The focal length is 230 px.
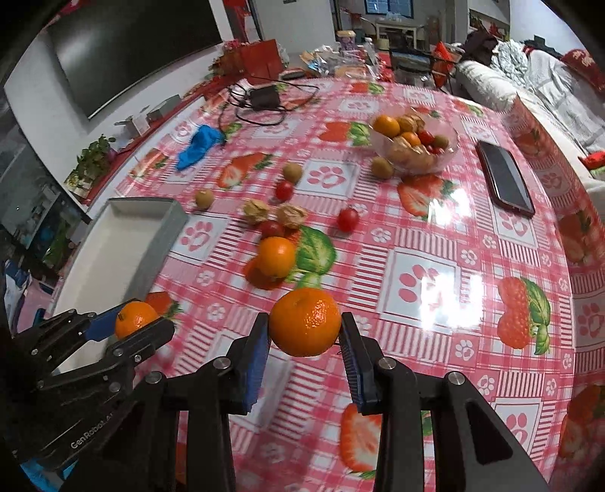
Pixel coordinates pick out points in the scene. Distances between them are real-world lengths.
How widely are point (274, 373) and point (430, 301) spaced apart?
0.472 ft

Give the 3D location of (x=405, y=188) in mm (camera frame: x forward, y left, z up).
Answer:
(251, -120, 84)

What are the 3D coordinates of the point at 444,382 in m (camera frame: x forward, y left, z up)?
(0.063, -0.050, -0.044)

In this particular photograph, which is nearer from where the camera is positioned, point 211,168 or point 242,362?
point 242,362

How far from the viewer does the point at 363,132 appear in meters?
0.325

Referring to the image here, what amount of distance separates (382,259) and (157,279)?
0.819ft

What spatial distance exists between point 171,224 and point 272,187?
13.3 centimetres

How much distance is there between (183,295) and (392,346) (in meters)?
0.206

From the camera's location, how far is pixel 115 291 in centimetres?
23.4

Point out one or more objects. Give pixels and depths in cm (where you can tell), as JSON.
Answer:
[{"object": "tray", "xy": [125, 242], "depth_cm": 28.1}, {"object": "clear bowl", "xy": [449, 145]}, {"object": "dark phone", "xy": [505, 177]}]

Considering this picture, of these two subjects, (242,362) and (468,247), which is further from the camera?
(468,247)

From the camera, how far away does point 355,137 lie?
12.61 inches

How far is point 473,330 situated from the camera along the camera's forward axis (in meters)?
0.157

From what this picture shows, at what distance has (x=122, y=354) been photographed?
0.305 ft

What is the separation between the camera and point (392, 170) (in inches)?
9.84

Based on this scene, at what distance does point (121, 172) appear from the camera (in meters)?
1.178

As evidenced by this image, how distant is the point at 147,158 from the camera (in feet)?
1.212

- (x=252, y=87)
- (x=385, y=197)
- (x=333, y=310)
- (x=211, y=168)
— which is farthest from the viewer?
(x=252, y=87)
